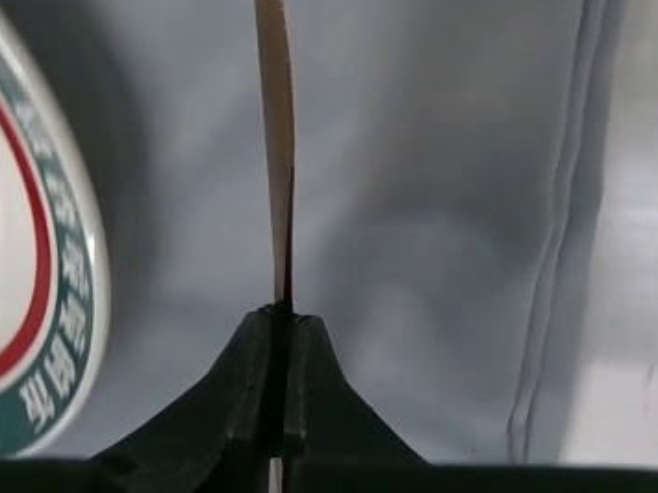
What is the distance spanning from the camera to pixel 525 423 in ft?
0.649

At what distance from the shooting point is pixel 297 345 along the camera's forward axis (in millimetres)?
122

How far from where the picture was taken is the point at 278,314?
142 millimetres

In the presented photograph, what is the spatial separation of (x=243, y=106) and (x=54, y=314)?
8.2 cm

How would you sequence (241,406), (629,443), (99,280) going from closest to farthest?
(241,406)
(99,280)
(629,443)

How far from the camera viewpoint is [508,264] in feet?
0.558

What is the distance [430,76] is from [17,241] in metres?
0.119

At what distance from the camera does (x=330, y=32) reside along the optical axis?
0.493 ft

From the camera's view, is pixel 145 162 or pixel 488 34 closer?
pixel 488 34

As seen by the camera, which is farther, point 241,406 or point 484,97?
point 484,97

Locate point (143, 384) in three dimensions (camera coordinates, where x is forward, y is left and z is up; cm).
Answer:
(21.6, 5.5, -4.1)

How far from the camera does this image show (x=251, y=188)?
0.174m

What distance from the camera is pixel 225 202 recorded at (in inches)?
7.00

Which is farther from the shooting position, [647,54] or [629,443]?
[629,443]

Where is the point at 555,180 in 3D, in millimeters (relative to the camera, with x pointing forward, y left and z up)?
(158, -49, 14)

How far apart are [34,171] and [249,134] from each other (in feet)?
0.178

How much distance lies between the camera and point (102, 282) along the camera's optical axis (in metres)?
0.173

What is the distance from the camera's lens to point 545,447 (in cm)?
20.1

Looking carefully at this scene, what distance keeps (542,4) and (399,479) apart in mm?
126

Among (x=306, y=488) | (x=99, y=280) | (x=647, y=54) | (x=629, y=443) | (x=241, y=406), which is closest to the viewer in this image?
(x=306, y=488)

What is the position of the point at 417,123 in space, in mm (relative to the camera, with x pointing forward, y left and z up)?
(157, -19, 27)

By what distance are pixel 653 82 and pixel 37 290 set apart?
16.1cm
